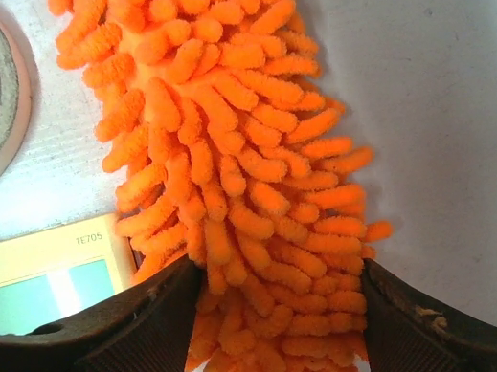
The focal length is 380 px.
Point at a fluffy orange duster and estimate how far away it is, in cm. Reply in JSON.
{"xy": [216, 121], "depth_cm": 12.5}
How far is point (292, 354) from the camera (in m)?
0.127
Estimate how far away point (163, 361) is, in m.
0.105
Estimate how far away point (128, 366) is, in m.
0.082
